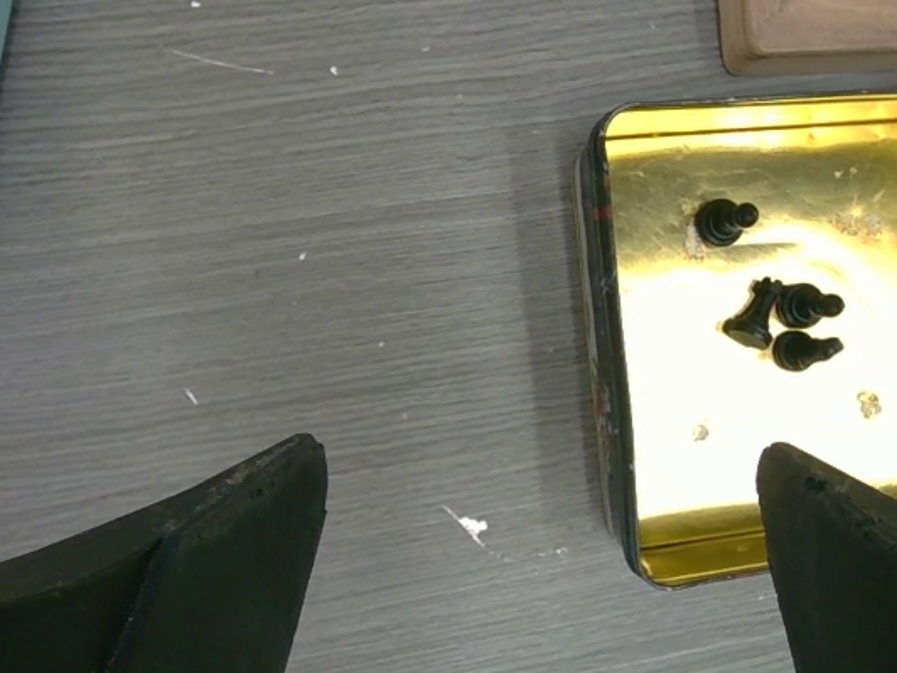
The left/right gap between the gripper fingers and the black pawn located at x=722, y=218 measures 0.071 m to the right.
The TCP must translate sideways to align with the gold tin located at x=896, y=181, by 0.150 m to the right.
The arm's lateral step to align the jaws with the board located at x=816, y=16 is 0.105 m to the right.
